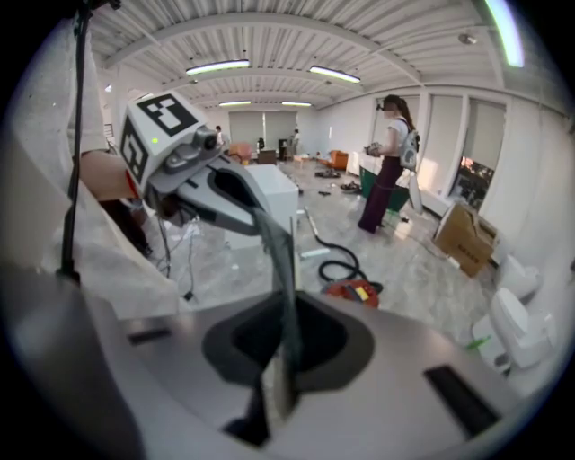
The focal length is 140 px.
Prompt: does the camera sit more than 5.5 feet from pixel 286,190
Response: No.

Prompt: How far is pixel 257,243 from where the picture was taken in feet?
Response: 4.7 feet.

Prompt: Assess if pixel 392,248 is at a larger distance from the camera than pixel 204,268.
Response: Yes.

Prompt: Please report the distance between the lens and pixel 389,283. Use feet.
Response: 3.3 feet.

